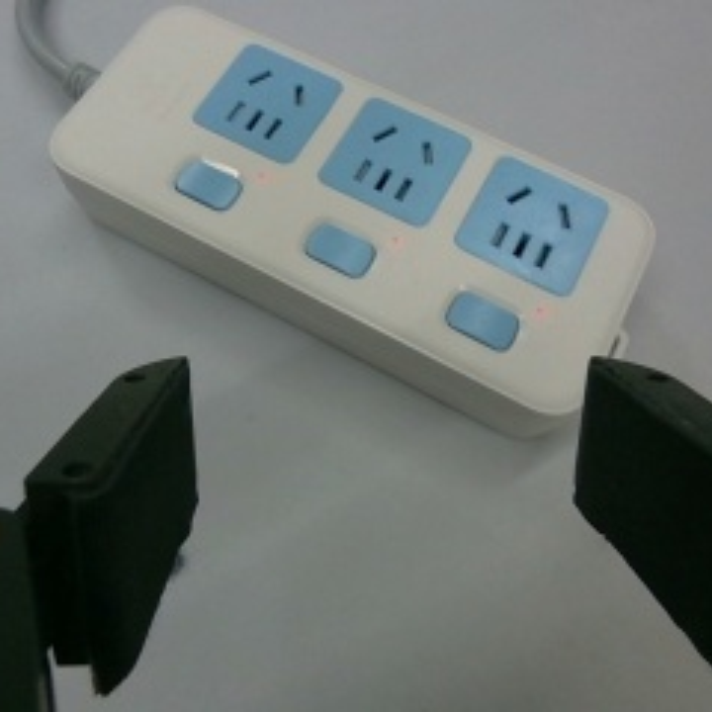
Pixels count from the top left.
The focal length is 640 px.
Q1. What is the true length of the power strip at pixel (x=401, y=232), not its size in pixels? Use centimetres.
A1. 16.3 cm

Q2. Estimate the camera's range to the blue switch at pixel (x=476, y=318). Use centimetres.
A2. 16.5 cm

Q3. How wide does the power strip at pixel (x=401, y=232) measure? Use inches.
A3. 2.8 in

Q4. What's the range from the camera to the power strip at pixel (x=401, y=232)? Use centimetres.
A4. 17.3 cm

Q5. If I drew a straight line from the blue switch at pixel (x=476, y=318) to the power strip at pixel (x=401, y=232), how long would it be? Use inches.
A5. 1.2 in

